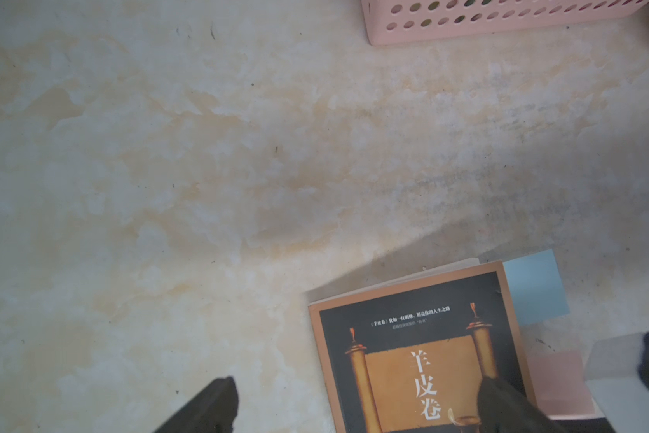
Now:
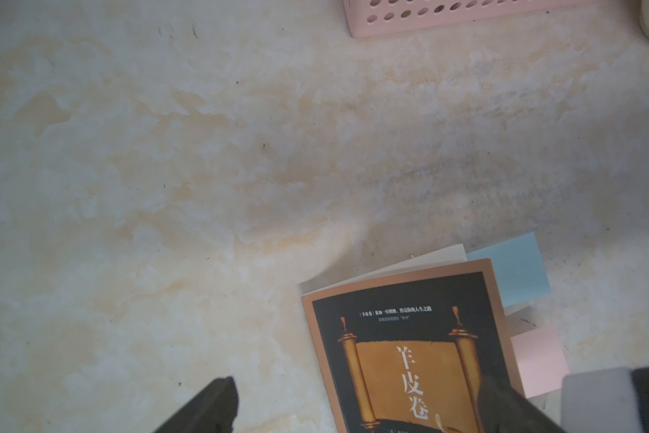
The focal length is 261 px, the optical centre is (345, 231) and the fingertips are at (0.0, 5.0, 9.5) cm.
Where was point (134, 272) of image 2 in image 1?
[137, 272]
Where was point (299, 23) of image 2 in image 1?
[318, 28]
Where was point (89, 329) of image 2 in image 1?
[87, 330]
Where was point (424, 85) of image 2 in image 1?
[441, 94]
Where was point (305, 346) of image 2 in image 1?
[309, 358]
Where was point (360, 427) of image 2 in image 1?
out of view
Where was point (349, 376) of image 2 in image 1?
[356, 391]
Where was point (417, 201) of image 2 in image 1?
[430, 212]
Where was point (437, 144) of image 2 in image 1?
[453, 155]
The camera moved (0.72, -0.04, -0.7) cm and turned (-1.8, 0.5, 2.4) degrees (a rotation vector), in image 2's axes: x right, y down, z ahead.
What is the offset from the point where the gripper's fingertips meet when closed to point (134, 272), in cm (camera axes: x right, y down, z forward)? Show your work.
In image 1: (137, 272)
Lens distortion: small
With the camera's turn undone = (137, 272) rotated by (1.8, -0.5, -2.4) degrees = (136, 273)
Disparity in x = 136 - 134 = 2 px, too small to triangulate
Estimated depth ≈ 20.9 cm
Right of the camera ≈ -17.0 cm
Down from the camera ≈ 3.0 cm
Offset = (right, down, depth) - fingertips = (-17.0, 3.0, 20.9) - (0.0, 5.0, 9.5) = (-17.0, -2.0, 11.4) cm
Is that point where the fingertips would close? no
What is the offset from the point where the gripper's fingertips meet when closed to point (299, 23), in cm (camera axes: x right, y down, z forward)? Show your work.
In image 1: (318, 28)
Lens distortion: small
With the camera's turn undone = (318, 28) rotated by (1.8, -0.5, -2.4) degrees = (306, 16)
Disparity in x = 306 - 299 = 7 px, too small to triangulate
Estimated depth ≈ 22.9 cm
Right of the camera ≈ -4.1 cm
Down from the camera ≈ -17.1 cm
Offset = (right, down, depth) - fingertips = (-4.1, -17.1, 22.9) - (0.0, 5.0, 9.5) = (-4.1, -22.1, 13.4) cm
Is that point where the fingertips would close? no
